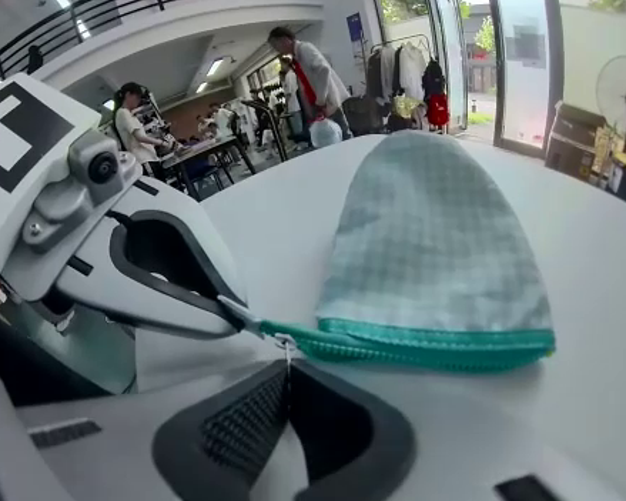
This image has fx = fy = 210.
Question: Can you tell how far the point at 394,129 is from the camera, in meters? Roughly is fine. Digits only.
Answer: 2.95

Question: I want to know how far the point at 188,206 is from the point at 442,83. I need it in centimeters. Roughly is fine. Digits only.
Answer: 353

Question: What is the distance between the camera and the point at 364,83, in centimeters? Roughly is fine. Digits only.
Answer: 302

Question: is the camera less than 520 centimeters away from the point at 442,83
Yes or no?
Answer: Yes

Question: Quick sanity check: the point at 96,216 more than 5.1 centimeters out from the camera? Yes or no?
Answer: Yes

